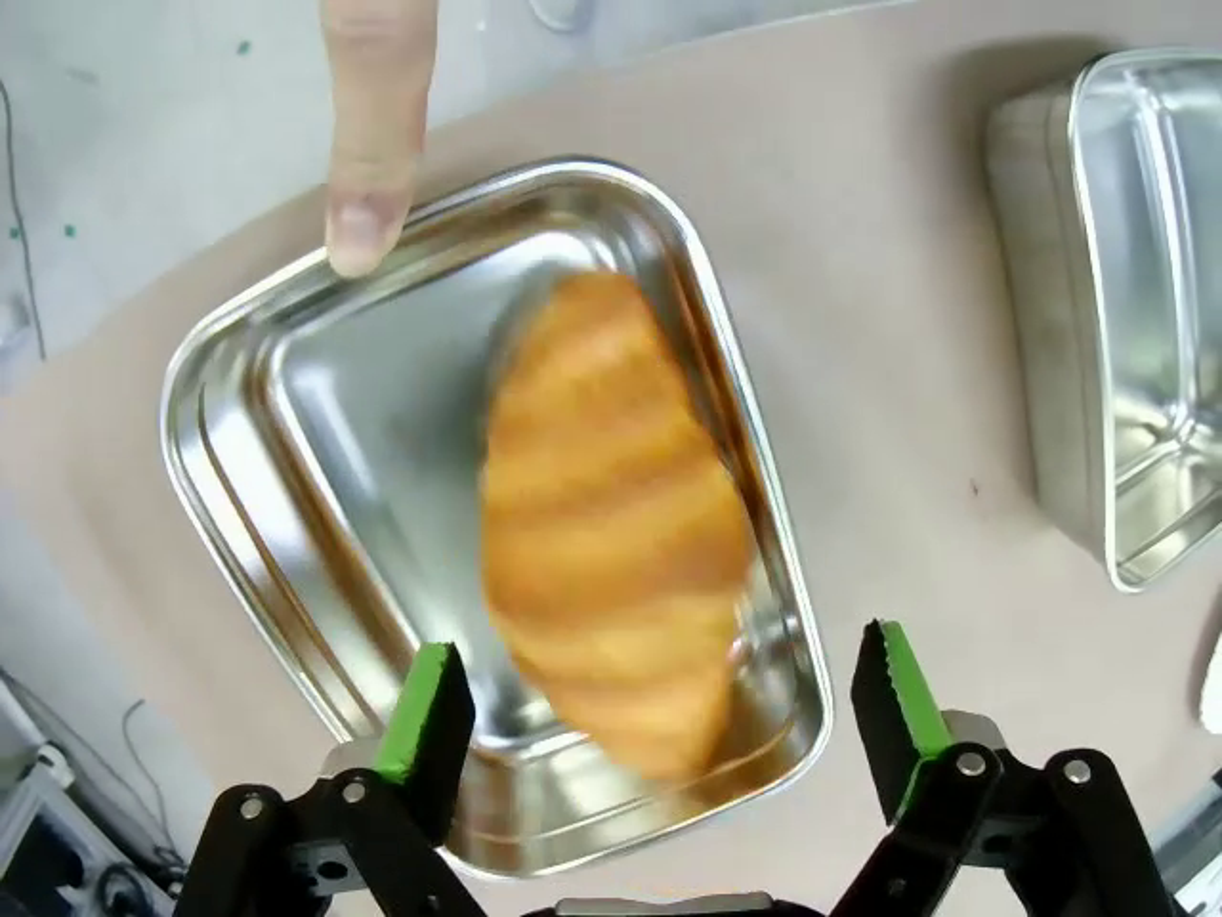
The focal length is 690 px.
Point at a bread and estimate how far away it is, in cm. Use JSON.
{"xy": [606, 524], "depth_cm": 15.4}
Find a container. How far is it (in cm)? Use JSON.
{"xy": [249, 432], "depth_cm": 17.3}
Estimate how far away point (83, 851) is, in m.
1.080
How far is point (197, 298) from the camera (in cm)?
17.2
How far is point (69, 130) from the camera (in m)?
0.818
